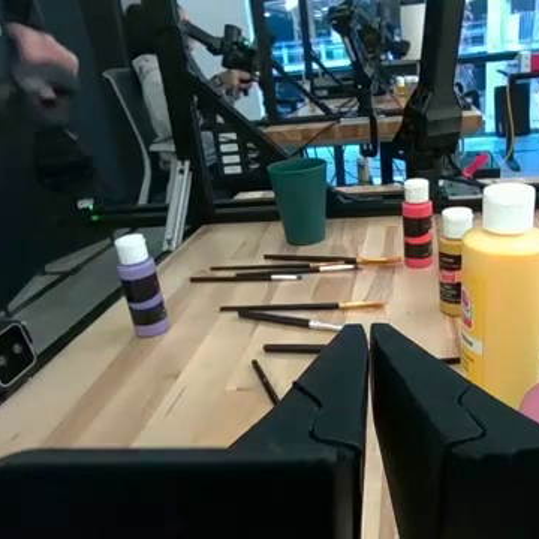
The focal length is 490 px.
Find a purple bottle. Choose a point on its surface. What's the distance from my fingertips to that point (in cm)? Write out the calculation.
Where the fingertips would meet: at (378, 351), depth: about 10.9 cm
Purple bottle: at (138, 267), depth: about 45.7 cm
Ahead = object depth - fingertip depth = 45.7 - 10.9 = 34.8 cm
Right of the fingertips: about -19.1 cm
Down from the fingertips: about -2.0 cm
Total distance = sqrt(ahead^2 + right^2 + down^2) = sqrt(34.8^2 + (-19.1)^2 + (-2.0)^2) = 39.7 cm
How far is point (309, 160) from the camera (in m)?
0.680
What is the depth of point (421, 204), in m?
0.545
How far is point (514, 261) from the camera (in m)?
0.258
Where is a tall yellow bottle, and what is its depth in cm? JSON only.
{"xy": [506, 247], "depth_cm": 25.9}
